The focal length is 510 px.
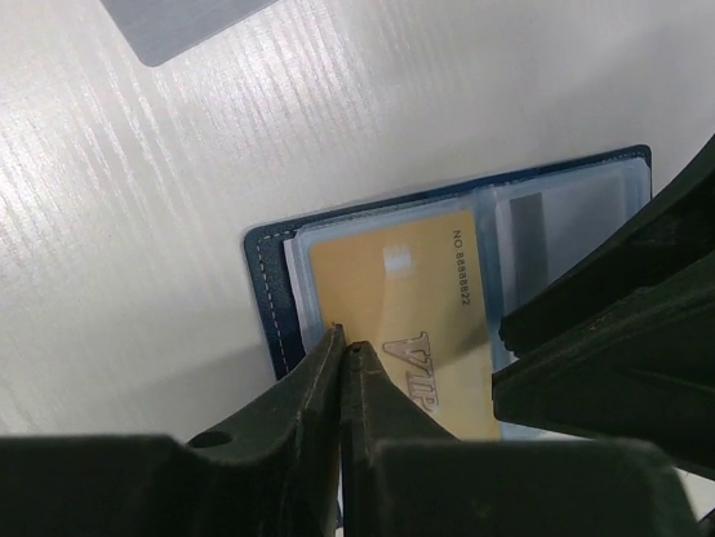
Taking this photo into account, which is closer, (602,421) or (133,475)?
(133,475)

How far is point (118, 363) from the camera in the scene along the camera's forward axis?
0.138m

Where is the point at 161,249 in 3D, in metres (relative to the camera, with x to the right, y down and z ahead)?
(-0.053, -0.005, 0.138)

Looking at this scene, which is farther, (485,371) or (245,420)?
(485,371)

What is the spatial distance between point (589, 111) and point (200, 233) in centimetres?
14.5

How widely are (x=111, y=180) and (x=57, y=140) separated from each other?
0.015 m

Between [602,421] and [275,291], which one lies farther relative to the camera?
[275,291]

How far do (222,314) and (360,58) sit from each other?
85mm

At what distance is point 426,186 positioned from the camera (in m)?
0.165

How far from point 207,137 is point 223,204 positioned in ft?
0.060

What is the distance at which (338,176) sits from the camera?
0.154 meters

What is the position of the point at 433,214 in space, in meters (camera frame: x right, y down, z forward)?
(0.024, -0.017, 0.158)

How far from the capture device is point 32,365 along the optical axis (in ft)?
0.426

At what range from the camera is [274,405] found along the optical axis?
0.297 ft

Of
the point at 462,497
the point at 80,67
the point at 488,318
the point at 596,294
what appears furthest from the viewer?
the point at 488,318

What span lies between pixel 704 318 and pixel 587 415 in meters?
0.039

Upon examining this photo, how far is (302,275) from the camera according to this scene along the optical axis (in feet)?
0.491

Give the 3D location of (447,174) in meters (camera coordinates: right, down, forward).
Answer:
(0.030, -0.031, 0.168)

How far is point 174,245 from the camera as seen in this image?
13.9 centimetres

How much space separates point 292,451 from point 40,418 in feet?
0.300

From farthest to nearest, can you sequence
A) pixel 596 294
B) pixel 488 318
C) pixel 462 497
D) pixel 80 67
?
pixel 488 318 > pixel 596 294 > pixel 80 67 > pixel 462 497

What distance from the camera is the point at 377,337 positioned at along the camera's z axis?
15.7cm

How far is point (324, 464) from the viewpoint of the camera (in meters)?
0.105
